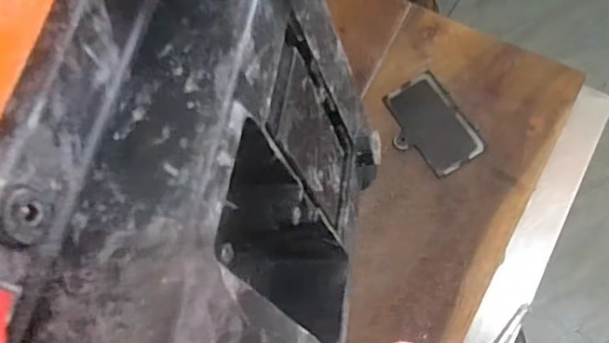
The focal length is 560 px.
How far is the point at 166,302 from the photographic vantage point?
15.5 cm

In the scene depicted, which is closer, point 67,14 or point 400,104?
point 67,14

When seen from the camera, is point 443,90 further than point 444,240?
Yes

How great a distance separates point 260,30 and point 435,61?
0.430m

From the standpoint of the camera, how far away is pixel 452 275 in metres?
0.516

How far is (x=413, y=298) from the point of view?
0.515 meters

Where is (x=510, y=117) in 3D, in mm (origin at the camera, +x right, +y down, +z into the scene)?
(215, -56, 559)

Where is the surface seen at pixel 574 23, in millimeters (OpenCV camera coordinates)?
(763, -420, 1487)

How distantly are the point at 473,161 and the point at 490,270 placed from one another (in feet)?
0.366

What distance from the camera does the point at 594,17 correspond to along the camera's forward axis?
58.31 inches

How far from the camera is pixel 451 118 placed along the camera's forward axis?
1.880 ft

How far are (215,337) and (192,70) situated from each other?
0.086 m

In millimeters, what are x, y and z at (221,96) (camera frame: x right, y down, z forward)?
(-25, -24, 186)

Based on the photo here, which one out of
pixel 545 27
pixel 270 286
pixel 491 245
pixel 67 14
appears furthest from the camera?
pixel 545 27

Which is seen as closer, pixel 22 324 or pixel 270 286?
pixel 22 324

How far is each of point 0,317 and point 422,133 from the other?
1.554 feet

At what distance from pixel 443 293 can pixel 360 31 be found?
0.313 m

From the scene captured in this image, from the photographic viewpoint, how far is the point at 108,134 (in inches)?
7.47

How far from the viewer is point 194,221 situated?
16.6 cm

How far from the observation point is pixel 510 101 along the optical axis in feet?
1.861

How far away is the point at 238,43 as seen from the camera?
0.645ft

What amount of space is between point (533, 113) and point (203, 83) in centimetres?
45.5

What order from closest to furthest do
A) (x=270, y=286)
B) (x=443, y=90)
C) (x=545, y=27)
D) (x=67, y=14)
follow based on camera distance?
(x=67, y=14), (x=270, y=286), (x=443, y=90), (x=545, y=27)
